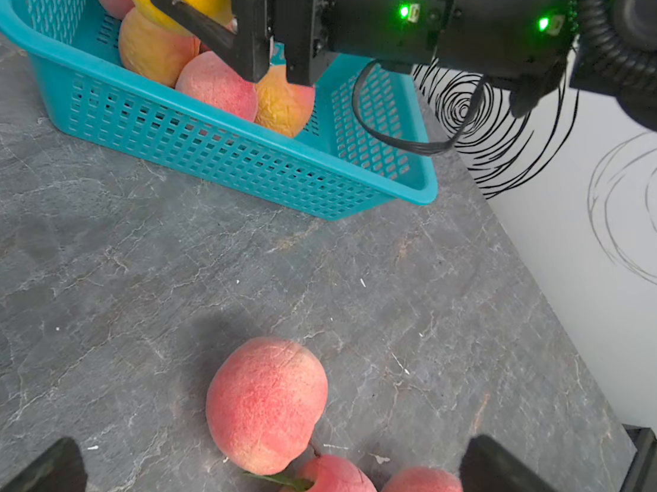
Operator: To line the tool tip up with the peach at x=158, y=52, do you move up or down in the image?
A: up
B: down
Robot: A: up
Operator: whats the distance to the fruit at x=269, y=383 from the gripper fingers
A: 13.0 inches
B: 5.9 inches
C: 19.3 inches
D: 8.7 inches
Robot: B: 5.9 inches
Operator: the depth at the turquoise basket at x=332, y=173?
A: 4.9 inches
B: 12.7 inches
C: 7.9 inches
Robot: B: 12.7 inches
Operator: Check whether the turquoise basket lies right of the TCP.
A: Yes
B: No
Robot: A: Yes
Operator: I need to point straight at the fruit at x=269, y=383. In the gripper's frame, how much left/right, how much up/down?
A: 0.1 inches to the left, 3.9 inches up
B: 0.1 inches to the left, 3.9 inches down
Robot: B: 0.1 inches to the left, 3.9 inches down
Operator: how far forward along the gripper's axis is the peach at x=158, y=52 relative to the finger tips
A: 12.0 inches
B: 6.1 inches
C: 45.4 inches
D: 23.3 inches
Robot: A: 12.0 inches
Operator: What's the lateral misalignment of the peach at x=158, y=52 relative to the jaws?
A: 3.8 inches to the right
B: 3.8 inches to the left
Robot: B: 3.8 inches to the left
